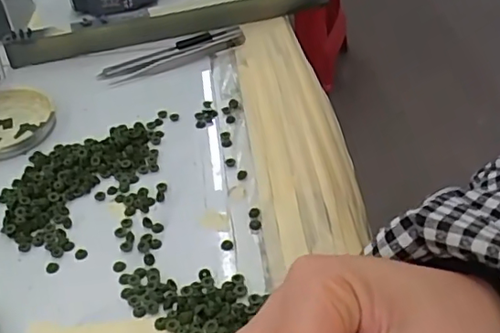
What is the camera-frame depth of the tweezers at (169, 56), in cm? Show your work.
Opposite edges: (97, 78), (242, 32)
Real size across the line of sight ≈ 13.2 cm
Size in pixels = √((242 − 97)² + (78 − 32)²) = 152 px
Focal length ≈ 570 px
Depth = focal length × real size ÷ size in pixels = 570 × 13.2 ÷ 152 = 49.5 cm
